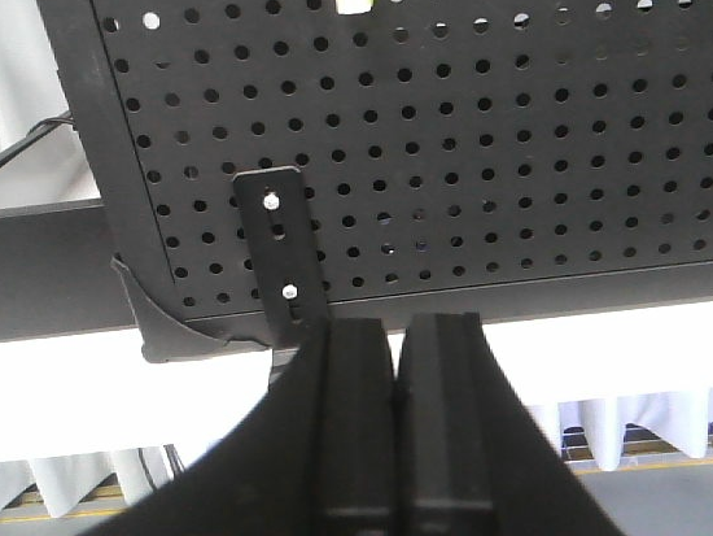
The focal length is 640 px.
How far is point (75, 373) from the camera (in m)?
0.32
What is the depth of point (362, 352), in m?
0.10
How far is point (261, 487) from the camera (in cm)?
6.6
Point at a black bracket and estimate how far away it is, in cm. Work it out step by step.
Location: (270, 195)
Edge pixels: (253, 263), (315, 249)
Apparent span = √((315 - 253)² + (263 - 249)²) = 64 px
Physical span ≈ 2.9 cm
Depth = focal length × physical span / apparent span = 640 × 2.9 / 64 = 29.0 cm
